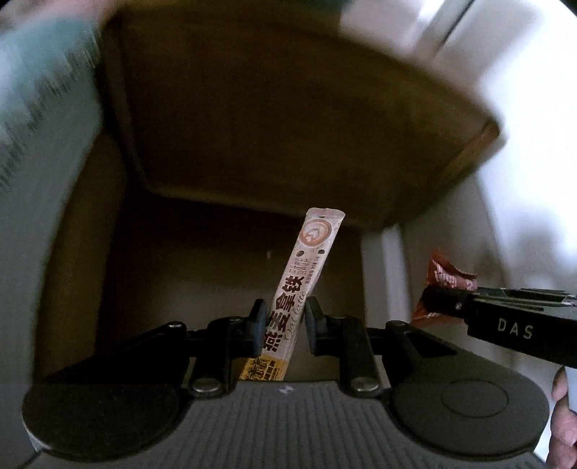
| the surface at (159, 75) camera depth | 239 mm |
| far object the surface at (222, 176) vs the surface at (78, 134) | the surface at (222, 176) |
| the surface at (302, 165) vs the surface at (368, 218) closest | the surface at (302, 165) |
